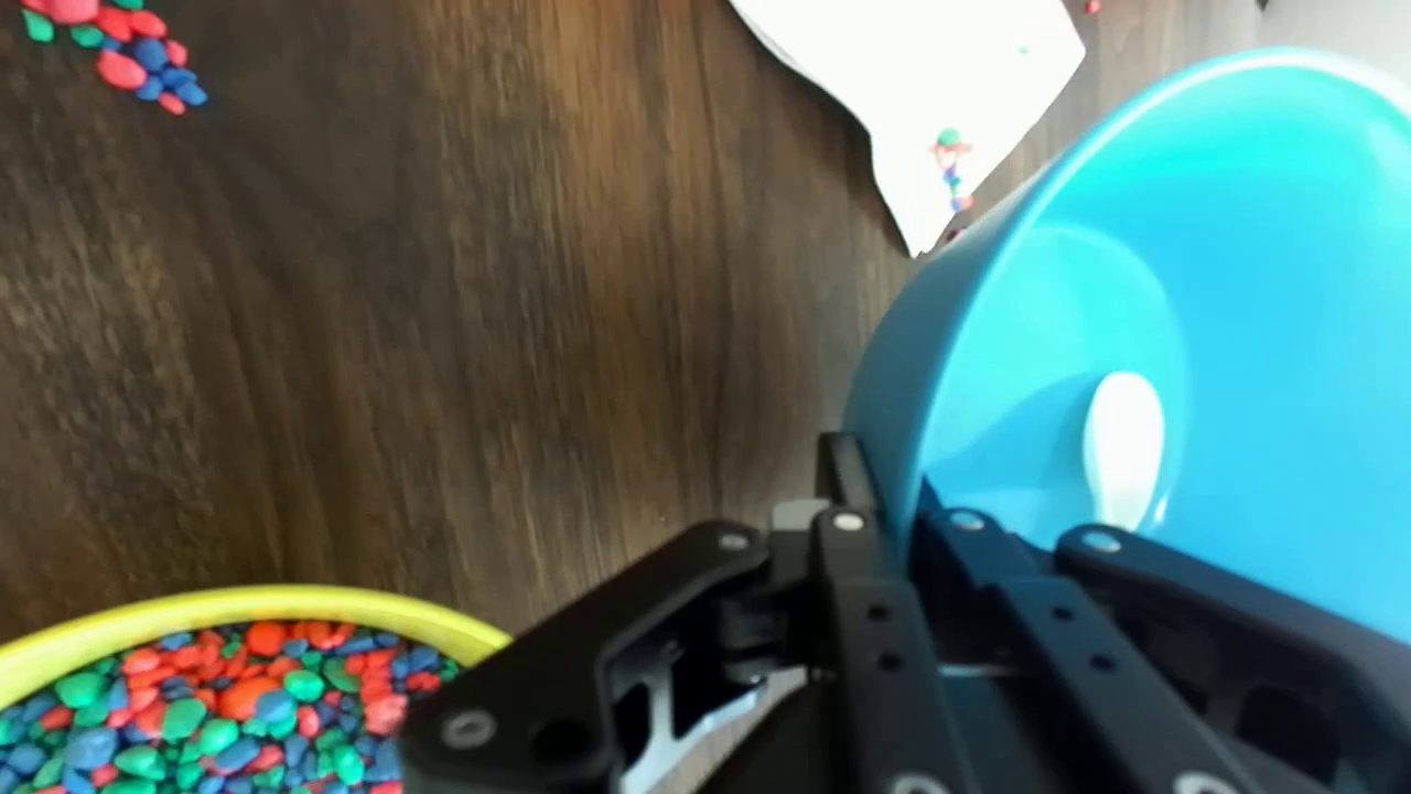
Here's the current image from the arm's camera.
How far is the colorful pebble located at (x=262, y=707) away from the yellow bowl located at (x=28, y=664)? 1.7 in
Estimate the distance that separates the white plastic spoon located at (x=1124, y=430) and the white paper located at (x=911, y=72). 5.8 in
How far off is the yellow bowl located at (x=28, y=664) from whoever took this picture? 5.5 in
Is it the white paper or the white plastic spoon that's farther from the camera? The white paper
